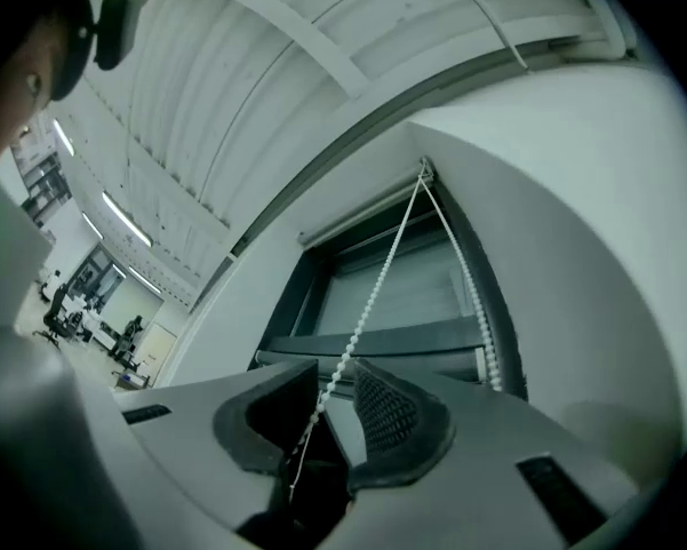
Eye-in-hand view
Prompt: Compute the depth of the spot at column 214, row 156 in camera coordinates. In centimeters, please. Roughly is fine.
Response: About 99 cm from the camera.

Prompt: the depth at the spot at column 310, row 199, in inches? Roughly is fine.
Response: It's about 34 in away.

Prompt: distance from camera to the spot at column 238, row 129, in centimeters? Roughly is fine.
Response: 84 cm from the camera.

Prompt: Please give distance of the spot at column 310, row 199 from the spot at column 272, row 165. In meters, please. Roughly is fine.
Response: The distance is about 0.50 m.

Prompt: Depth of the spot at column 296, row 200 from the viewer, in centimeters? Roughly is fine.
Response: 89 cm or so.

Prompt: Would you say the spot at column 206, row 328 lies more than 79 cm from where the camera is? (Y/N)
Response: N

